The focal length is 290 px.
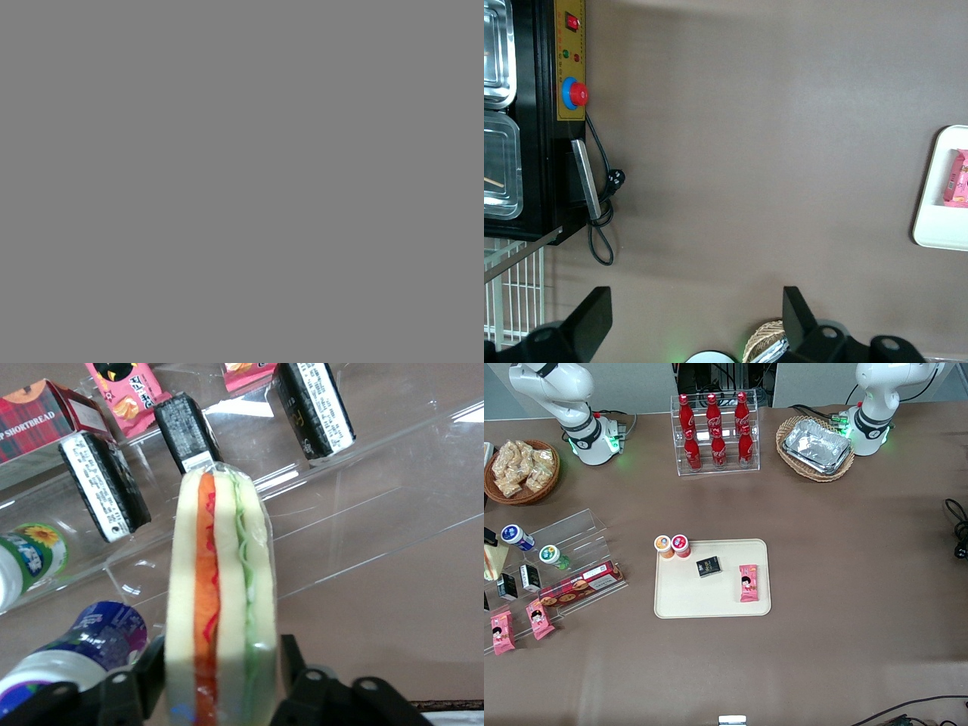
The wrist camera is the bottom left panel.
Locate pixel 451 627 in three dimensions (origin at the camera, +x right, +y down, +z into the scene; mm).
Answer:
(280, 112, 393)

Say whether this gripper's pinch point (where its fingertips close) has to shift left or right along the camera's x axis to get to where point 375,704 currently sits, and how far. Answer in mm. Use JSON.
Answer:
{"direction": "right", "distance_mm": 49}

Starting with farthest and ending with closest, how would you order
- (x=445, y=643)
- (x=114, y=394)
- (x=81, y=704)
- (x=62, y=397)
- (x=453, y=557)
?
(x=445, y=643) > (x=453, y=557) > (x=114, y=394) > (x=62, y=397) > (x=81, y=704)

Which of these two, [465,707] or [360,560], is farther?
[465,707]

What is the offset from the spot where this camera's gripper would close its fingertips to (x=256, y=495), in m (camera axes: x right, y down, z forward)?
(0.016, -0.082, 0.015)

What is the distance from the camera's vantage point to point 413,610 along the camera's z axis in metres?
0.386

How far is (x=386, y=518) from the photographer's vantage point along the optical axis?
356 millimetres

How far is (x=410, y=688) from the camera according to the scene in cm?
41.3

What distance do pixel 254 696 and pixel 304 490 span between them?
0.850 feet

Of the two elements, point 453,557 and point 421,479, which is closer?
point 421,479

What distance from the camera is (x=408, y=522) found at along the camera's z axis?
0.358m

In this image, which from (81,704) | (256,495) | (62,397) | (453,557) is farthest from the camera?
(453,557)

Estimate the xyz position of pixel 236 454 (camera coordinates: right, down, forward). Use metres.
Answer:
(-0.009, -0.103, 0.331)

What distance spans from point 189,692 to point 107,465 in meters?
0.157

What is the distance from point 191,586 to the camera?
13.8 cm

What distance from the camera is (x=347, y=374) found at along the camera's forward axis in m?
0.316

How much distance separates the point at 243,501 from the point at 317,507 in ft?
0.680

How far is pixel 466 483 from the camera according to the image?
0.348 metres

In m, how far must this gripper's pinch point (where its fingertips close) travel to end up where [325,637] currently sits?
0.273

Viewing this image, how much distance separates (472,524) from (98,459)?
41.8 cm

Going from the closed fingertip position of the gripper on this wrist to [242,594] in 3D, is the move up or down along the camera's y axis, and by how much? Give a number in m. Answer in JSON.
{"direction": "up", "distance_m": 0.030}

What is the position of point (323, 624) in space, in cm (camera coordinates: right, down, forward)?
(10.3, 10.6, 38.6)

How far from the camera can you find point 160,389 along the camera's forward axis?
0.258m

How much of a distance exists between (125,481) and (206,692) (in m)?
0.159

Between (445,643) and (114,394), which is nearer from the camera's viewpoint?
(114,394)

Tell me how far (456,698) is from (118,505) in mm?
517

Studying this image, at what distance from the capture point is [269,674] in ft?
0.444
